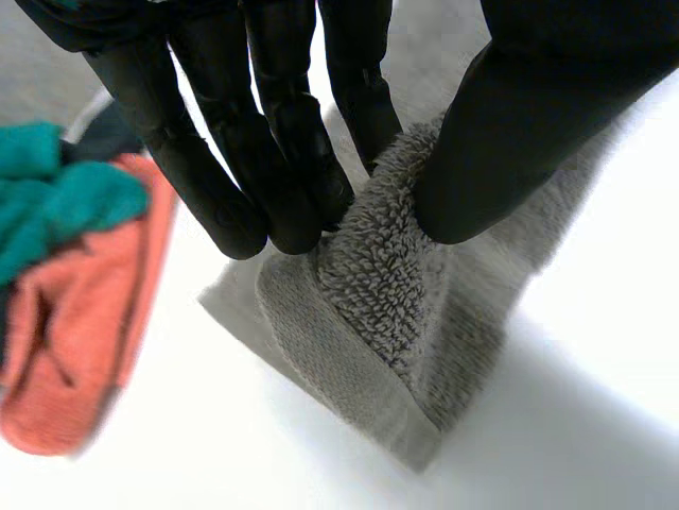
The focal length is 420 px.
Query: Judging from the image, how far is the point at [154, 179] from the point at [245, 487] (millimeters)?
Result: 279 millimeters.
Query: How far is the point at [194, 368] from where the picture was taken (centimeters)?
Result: 28.6 centimeters.
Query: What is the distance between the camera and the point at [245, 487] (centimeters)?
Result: 23.9 centimeters.
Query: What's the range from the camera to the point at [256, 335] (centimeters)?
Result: 27.9 centimeters.
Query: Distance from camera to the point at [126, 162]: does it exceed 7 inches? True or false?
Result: True.
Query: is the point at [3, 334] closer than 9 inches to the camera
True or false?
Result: False.
